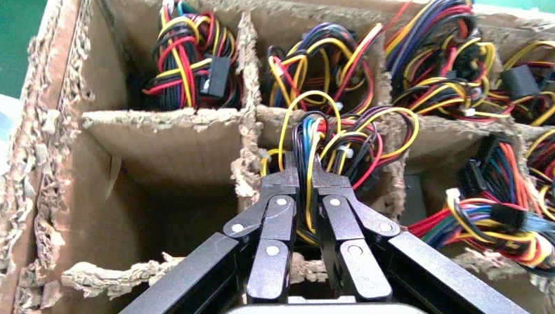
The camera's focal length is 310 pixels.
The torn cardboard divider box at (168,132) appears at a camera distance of 17.6 cm.
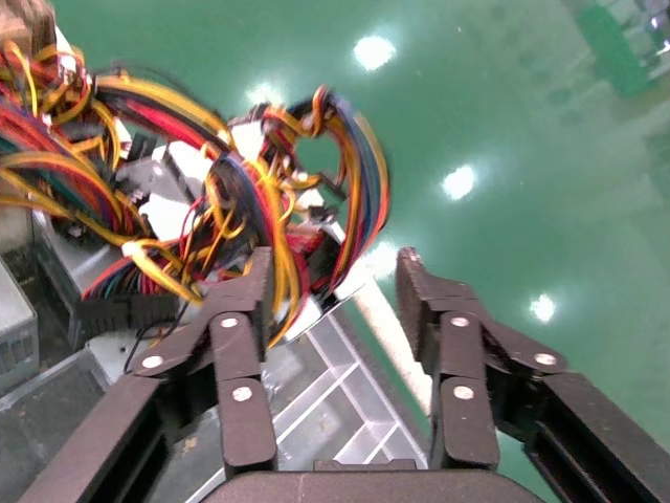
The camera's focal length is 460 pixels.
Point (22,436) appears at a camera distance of 30.6 cm.
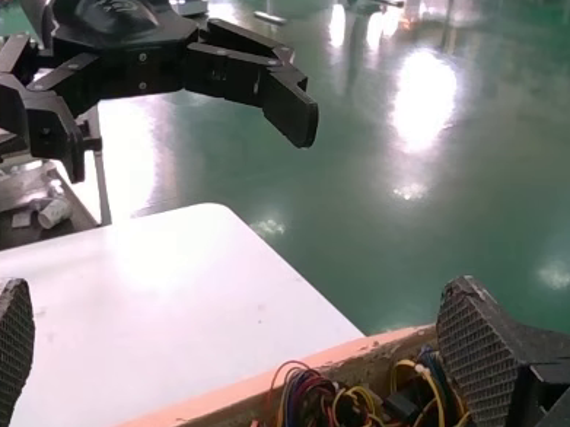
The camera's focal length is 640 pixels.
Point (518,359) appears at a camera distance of 11.7 cm.
